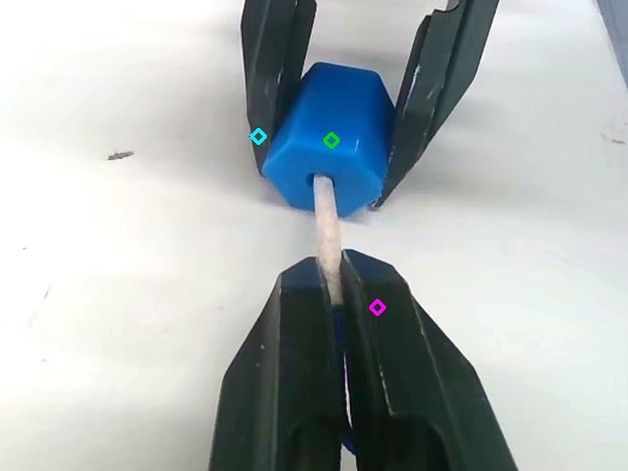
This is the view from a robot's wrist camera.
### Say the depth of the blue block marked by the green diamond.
114 mm, roughly.

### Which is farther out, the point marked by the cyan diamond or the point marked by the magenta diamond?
Looks like the point marked by the cyan diamond.

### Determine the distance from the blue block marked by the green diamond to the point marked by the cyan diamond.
Around 22 mm.

